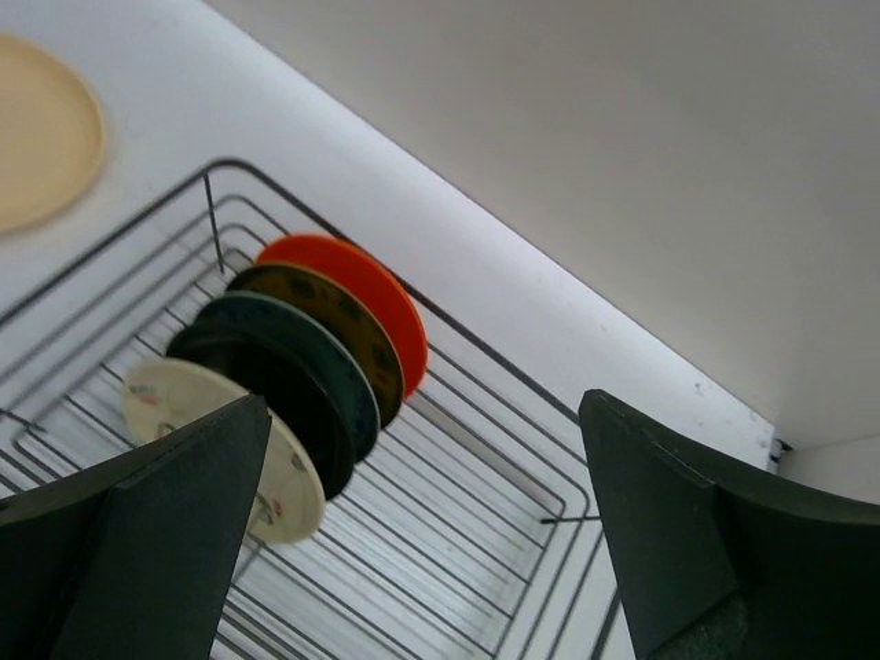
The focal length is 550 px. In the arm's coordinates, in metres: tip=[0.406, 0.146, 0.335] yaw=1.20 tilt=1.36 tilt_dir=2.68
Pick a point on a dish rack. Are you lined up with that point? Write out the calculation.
Dish rack: at (454, 550)
Where the gripper would land if lowered vertically: (308, 517)
Offset right in the picture ≈ 0.133 m
Offset up in the picture ≈ -0.008 m
Picture right, in the arm's axes = (cos(yaw), sin(yaw)) = (cos(1.20), sin(1.20)) = (0.362, 0.932)
Picture up, in the arm's axes = (-sin(yaw), cos(yaw)) = (-0.932, 0.362)
Move = offset right · picture right + offset up · picture up = 0.133 · (0.362, 0.932) + (-0.008) · (-0.932, 0.362) = (0.056, 0.121) m
Target = tip + move = (0.406, 0.146) + (0.056, 0.121) = (0.462, 0.267) m
Length of the move = √(0.056² + 0.121²) = 0.133 m
Lined up (within 0.02 m)? 0.133 ≥ 0.02, so no
